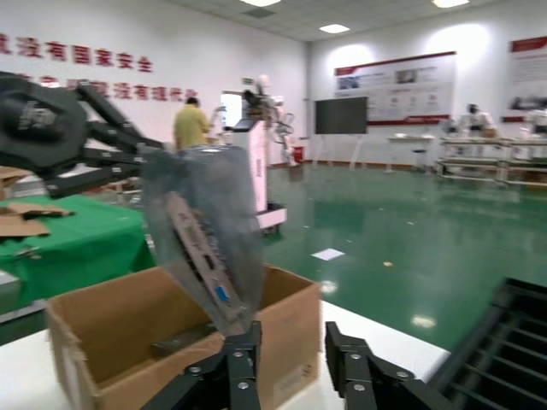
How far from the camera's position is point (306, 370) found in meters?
0.504

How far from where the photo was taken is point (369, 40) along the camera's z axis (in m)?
7.525

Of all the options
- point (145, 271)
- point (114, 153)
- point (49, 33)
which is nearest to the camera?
point (114, 153)

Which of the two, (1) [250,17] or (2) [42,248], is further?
(1) [250,17]

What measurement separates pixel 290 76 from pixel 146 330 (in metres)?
8.925

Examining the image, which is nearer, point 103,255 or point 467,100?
point 103,255

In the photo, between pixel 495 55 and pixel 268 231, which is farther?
pixel 495 55

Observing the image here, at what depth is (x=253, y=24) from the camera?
24.559ft

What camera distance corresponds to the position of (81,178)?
288 millimetres

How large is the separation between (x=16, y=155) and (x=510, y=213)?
16.044ft

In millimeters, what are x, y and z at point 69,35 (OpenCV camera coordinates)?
(-3269, -2733, 5264)

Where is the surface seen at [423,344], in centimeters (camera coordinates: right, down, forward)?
(27.0, 25.1, 60.7)

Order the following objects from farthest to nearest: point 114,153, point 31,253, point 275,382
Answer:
point 31,253 > point 275,382 > point 114,153

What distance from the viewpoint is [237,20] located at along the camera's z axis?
7346mm

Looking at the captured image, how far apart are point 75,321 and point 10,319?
2.117 metres

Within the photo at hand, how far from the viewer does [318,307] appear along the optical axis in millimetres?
496

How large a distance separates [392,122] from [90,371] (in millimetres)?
7649

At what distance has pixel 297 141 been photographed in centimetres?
861.3

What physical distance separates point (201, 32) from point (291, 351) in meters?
7.633

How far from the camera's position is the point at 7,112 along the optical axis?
25.7 cm

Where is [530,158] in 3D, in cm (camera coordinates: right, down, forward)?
(389.0, -74.5, 505.4)

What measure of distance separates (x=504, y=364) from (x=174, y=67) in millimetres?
7210

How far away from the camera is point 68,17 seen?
5.227 m
